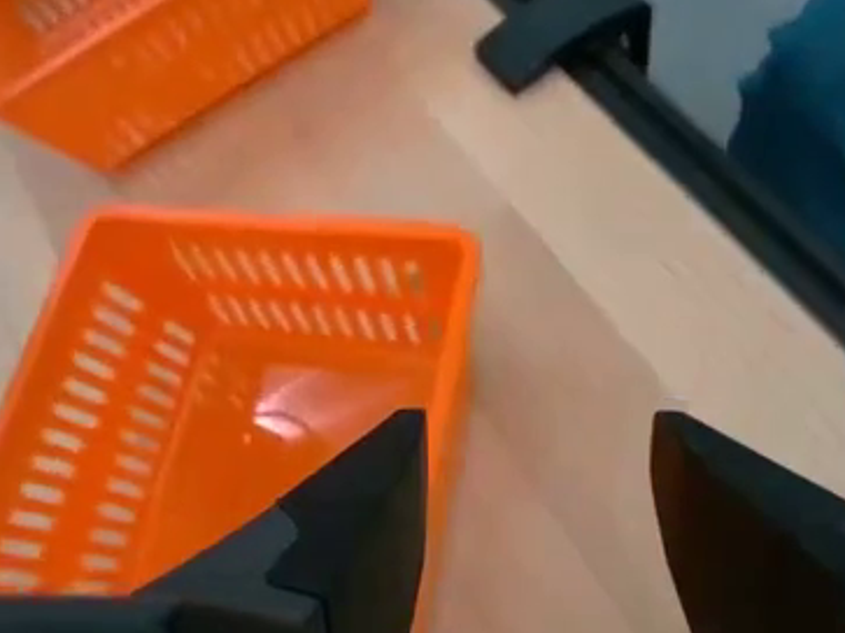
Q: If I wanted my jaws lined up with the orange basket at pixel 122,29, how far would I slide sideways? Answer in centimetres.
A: 11.6 cm to the left.
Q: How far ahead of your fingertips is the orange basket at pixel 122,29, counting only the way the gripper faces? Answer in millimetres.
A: 146 mm.
